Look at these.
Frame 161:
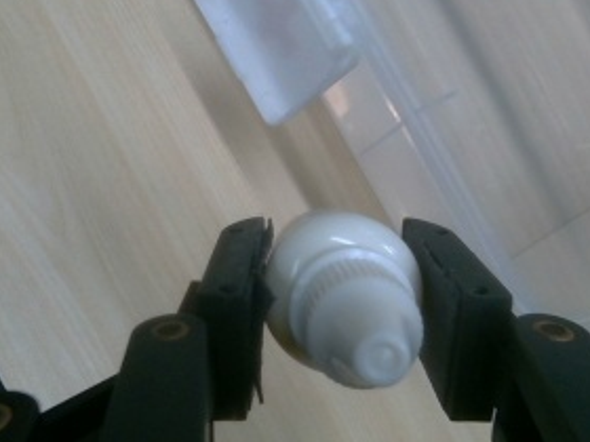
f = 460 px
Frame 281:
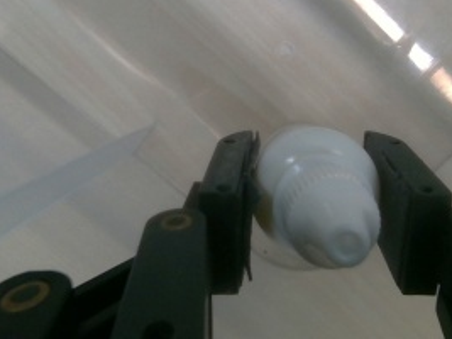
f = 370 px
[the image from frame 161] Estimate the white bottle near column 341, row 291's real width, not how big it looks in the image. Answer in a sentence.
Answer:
The white bottle near column 341, row 291 is approximately 2.6 centimetres in width.
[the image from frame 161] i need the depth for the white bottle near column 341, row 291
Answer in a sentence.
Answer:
From where the picture was taken, the white bottle near column 341, row 291 is about 7.4 centimetres away.
